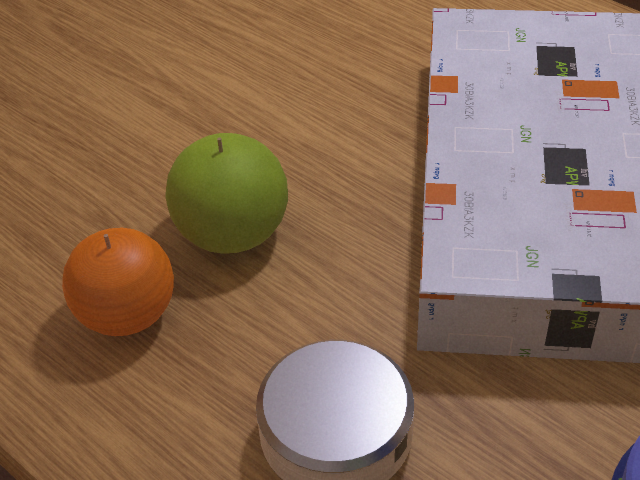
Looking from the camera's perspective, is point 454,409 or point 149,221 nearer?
point 454,409

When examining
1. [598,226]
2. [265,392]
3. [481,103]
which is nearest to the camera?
[265,392]

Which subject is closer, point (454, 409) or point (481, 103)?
point (454, 409)

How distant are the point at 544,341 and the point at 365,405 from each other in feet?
0.391

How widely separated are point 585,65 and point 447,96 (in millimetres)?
101

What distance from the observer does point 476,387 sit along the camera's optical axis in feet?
1.953

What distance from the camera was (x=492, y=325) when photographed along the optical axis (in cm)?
59.0

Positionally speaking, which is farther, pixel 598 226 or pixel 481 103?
pixel 481 103

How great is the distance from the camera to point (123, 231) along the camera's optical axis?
612 millimetres

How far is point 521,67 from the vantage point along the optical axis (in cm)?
70.8

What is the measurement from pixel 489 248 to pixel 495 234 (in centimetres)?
1.2

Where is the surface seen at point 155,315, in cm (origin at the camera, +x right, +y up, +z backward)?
(-9.7, -4.5, -61.1)

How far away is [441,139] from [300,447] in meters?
0.232

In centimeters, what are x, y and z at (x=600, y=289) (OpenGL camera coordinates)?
(15.5, -2.7, -57.1)

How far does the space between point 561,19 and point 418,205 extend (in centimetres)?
17.9

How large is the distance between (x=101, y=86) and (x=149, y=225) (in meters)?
0.161

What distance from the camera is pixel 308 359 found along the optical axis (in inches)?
22.45

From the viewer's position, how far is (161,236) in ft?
2.255

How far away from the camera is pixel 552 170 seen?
63.8 cm

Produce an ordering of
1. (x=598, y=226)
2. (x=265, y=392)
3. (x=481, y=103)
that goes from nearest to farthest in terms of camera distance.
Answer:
(x=265, y=392) < (x=598, y=226) < (x=481, y=103)

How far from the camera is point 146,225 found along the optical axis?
69.5 cm

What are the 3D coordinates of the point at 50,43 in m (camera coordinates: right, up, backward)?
(-0.220, 0.160, -0.841)

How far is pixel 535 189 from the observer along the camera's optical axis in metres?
0.627
